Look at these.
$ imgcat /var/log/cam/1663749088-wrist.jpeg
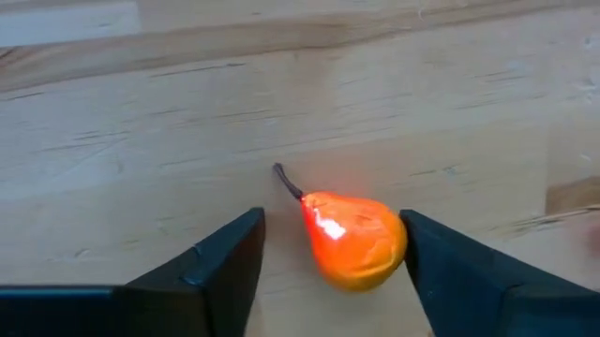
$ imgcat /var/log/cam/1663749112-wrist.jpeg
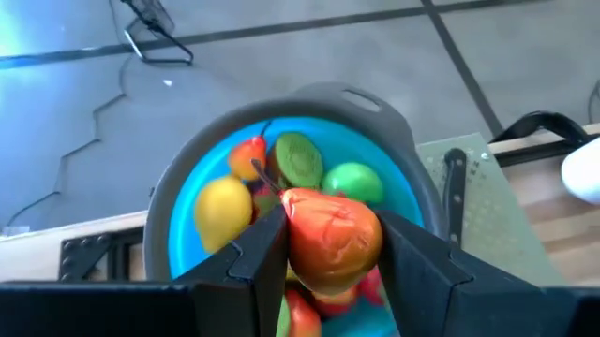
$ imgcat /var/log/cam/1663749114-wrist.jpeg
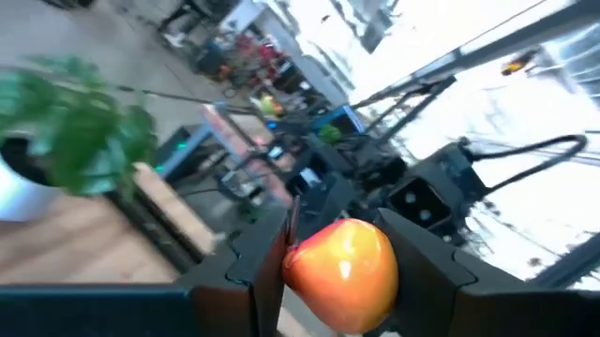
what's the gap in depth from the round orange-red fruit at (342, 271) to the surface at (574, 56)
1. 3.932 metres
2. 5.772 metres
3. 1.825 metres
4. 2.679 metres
3. 1.825 metres

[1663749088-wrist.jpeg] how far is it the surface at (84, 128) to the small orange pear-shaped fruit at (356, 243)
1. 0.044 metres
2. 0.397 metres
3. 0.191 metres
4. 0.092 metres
4. 0.092 metres

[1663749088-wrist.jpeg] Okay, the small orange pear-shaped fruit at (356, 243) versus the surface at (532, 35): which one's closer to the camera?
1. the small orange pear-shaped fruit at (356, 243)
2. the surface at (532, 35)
1. the small orange pear-shaped fruit at (356, 243)

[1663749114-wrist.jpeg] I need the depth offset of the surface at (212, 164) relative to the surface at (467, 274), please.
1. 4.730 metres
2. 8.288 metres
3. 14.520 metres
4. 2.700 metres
4. 2.700 metres

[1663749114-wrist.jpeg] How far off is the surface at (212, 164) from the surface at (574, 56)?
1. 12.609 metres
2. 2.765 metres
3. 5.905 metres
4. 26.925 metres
2. 2.765 metres

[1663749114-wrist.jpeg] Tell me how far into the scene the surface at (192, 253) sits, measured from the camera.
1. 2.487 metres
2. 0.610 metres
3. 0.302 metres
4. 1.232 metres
2. 0.610 metres

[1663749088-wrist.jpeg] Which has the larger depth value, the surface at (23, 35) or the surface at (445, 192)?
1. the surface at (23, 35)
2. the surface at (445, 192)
2. the surface at (445, 192)

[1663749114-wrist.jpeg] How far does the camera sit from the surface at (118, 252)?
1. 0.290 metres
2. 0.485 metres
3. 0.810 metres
2. 0.485 metres

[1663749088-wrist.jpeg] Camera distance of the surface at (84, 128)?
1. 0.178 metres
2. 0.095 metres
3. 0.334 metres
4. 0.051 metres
2. 0.095 metres

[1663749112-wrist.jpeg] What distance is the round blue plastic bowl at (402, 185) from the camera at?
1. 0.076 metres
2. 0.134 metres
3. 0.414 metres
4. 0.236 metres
4. 0.236 metres

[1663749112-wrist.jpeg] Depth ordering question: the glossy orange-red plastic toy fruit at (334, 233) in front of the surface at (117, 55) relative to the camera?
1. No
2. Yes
2. Yes

